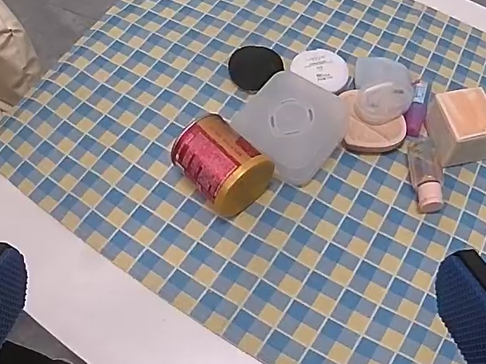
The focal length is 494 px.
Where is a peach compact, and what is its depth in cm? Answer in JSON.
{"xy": [374, 128], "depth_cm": 41.5}
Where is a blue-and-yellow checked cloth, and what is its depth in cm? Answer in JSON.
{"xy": [306, 245], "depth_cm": 37.1}
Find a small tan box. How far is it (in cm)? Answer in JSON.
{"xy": [466, 125], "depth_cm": 37.8}
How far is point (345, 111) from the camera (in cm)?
39.8
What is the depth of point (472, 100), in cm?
39.3
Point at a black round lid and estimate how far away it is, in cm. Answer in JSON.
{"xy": [256, 66], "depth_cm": 47.1}
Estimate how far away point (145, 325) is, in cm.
33.7
